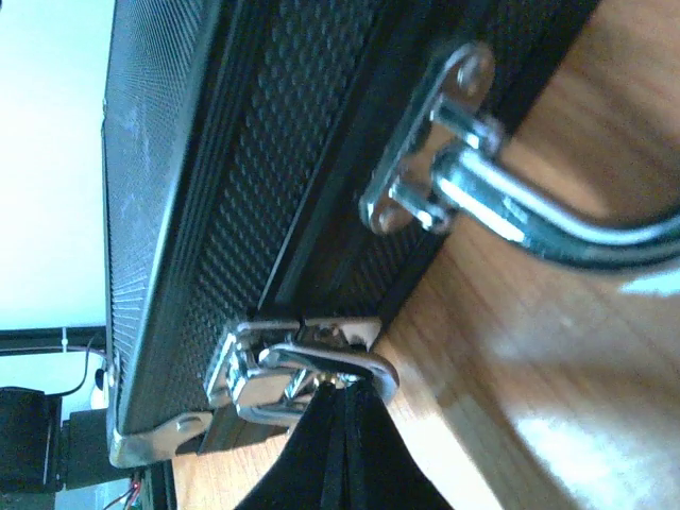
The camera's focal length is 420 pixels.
Taking depth into account, the point at x=391, y=349 and the point at x=358, y=34 are 8.3 cm apart.
From the lens, the point at x=358, y=34 is about 6.0 cm away.
A string stretched from the point at x=384, y=52 to the point at x=257, y=366 would measure 6.4 cm.
